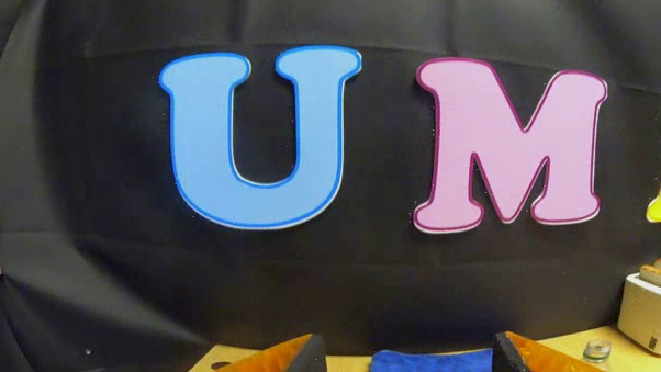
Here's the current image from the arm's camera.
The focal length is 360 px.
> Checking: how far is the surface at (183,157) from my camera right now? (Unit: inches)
approx. 21.0 inches
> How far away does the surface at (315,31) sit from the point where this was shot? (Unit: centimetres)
approx. 51.4 centimetres
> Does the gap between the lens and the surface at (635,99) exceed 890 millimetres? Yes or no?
no
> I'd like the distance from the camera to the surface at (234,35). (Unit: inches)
approx. 20.5 inches
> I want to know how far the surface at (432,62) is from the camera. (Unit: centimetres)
approx. 49.9 centimetres
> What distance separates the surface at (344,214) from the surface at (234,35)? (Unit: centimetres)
approx. 38.4 centimetres
